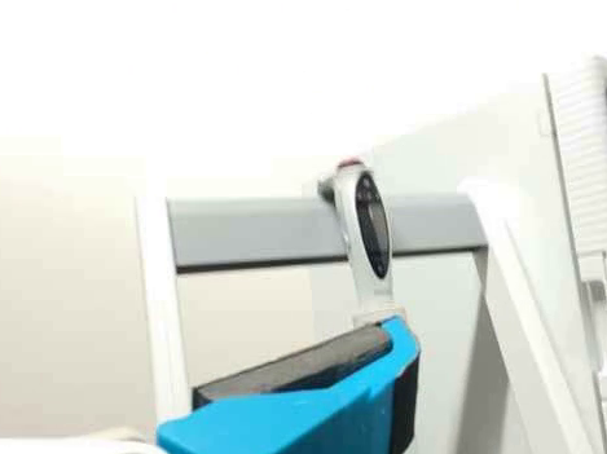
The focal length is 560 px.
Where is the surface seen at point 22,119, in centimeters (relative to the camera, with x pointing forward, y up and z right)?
(82.3, 14.8, -38.8)

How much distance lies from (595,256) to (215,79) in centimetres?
66.8

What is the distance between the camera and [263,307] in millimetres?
910

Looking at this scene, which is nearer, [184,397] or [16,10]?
[184,397]

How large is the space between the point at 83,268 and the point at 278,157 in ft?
1.127

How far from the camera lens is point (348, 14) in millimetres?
1026

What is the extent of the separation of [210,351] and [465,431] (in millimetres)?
463

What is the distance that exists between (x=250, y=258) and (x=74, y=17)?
0.654m

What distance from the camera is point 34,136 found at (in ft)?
2.751

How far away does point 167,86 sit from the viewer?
90.2cm

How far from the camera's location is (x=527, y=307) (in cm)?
43.5

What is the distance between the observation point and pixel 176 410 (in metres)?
0.321

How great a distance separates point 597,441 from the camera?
16.39 inches

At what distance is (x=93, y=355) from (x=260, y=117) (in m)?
0.446

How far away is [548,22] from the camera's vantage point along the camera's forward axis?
2.603ft

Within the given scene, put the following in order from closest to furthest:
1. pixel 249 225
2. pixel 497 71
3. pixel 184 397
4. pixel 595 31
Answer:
pixel 184 397 → pixel 249 225 → pixel 595 31 → pixel 497 71

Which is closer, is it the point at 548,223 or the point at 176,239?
the point at 176,239

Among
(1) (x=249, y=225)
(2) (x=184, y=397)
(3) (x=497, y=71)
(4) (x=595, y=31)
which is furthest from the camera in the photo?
(3) (x=497, y=71)

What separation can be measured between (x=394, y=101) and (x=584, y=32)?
34.4cm

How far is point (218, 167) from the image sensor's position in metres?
0.903

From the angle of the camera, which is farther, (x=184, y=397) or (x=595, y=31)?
(x=595, y=31)

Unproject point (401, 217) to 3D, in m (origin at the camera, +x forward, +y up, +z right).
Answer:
(0.441, 0.007, 0.077)

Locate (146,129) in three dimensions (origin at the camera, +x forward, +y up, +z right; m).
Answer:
(0.882, 0.146, -0.236)
